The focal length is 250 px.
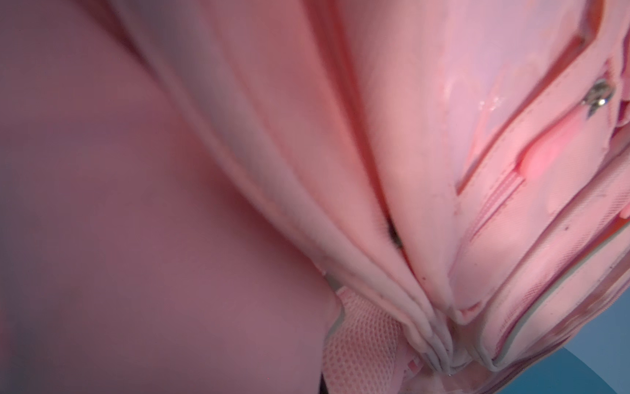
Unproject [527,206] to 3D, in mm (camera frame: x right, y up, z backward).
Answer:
(75, -3, -91)

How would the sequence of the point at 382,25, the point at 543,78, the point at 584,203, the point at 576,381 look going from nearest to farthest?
1. the point at 382,25
2. the point at 543,78
3. the point at 584,203
4. the point at 576,381

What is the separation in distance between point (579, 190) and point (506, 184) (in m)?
0.038

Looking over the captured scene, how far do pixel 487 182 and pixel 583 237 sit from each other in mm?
68

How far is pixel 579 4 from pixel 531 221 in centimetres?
6.2

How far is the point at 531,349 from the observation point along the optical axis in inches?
6.11

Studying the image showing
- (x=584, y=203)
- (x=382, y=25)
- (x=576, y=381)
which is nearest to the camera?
(x=382, y=25)

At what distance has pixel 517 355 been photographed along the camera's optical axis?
0.149 metres

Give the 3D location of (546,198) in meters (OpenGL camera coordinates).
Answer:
(0.083, -0.001, -0.093)

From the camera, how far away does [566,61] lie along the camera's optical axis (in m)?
0.074

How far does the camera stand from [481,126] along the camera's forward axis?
7.2 centimetres

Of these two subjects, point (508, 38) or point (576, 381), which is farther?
point (576, 381)

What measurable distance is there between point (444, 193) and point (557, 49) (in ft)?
0.151

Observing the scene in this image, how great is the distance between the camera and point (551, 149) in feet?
0.272

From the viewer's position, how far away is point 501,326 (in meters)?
0.123

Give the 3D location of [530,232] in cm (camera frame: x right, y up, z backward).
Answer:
(8.3, -1.3, -9.8)

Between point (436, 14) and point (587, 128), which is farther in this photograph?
point (587, 128)

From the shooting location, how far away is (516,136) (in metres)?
0.079

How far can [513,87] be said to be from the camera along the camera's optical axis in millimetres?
72

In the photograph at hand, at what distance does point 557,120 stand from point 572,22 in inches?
0.97

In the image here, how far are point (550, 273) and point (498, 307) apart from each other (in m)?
0.027

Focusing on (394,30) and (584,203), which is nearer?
(394,30)

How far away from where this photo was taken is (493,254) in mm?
98
